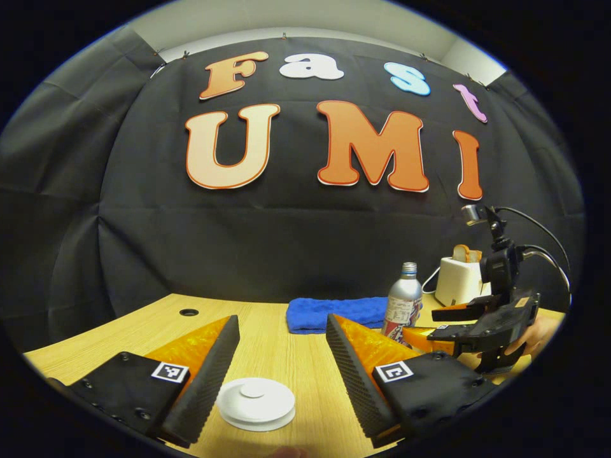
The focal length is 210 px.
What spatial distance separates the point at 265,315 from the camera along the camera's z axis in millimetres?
487

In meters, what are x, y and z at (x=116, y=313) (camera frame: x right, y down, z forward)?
(-0.690, 0.366, 0.445)

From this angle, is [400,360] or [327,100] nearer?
[400,360]

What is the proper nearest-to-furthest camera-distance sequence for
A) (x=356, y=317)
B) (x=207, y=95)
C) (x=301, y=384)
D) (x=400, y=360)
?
1. (x=400, y=360)
2. (x=301, y=384)
3. (x=356, y=317)
4. (x=207, y=95)

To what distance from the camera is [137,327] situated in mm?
282

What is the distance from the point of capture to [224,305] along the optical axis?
0.541m

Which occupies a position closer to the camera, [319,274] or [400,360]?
[400,360]

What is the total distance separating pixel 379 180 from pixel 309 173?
0.214m

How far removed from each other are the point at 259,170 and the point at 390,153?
408 mm

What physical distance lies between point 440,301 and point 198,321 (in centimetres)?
70.2

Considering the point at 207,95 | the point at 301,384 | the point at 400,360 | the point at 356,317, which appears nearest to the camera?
the point at 400,360

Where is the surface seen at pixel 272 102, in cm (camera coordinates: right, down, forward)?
(-9.5, -47.7, 54.8)

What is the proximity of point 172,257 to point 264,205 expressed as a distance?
1.168ft

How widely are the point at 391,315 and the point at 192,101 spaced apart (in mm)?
934

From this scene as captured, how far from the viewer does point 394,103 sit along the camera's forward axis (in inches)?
22.22

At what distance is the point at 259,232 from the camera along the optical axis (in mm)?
582

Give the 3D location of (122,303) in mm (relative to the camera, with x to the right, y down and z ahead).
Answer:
(-655, 314, 467)

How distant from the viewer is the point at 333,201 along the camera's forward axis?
1.918 ft

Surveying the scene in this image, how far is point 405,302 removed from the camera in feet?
0.941

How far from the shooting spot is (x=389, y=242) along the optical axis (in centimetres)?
59.3

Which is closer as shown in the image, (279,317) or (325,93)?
(279,317)

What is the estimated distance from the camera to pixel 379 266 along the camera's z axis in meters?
0.601

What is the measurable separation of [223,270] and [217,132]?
50.6cm
